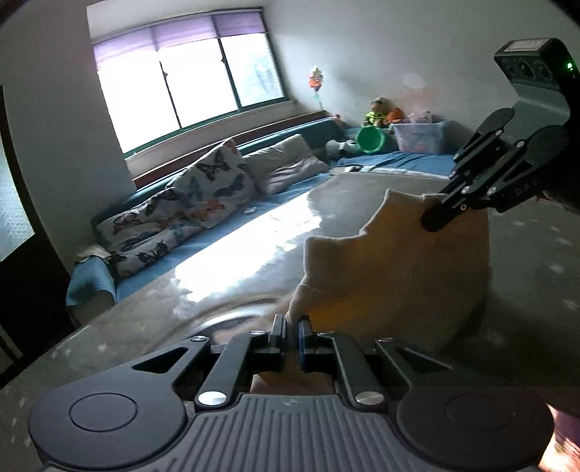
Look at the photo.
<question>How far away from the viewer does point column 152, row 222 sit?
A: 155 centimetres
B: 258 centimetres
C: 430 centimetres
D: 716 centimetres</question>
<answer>A</answer>
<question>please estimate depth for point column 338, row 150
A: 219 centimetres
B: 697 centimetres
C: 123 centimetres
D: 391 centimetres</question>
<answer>A</answer>
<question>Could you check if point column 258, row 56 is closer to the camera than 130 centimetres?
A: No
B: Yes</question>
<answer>A</answer>
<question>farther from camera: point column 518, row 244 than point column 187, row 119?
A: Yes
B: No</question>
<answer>B</answer>
